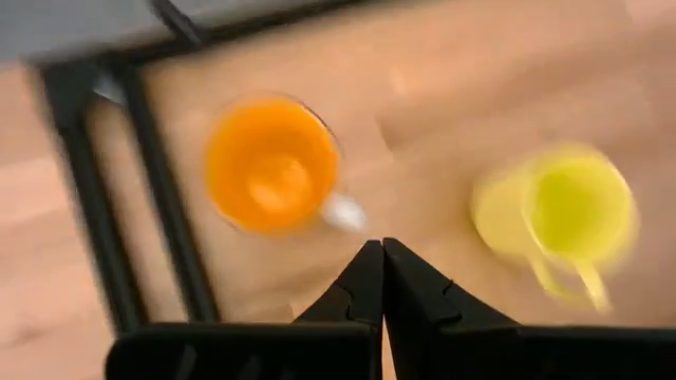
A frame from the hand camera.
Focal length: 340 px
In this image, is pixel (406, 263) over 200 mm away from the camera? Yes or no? No
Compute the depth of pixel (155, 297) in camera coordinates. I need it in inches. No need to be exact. 11 in
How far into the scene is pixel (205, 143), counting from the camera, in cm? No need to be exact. 31 cm
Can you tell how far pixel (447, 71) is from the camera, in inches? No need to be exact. 14 in
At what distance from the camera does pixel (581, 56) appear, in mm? 364 mm
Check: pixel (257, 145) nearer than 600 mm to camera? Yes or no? Yes
